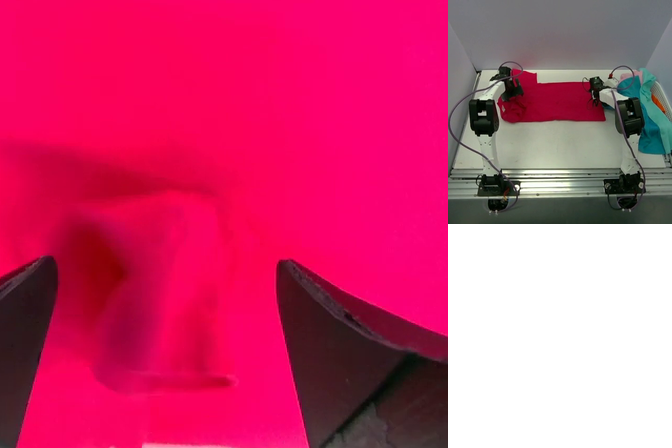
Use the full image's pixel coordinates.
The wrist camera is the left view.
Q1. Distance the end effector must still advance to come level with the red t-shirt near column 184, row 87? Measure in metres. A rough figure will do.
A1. Around 0.07 m

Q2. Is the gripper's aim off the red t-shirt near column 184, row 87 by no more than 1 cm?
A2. No

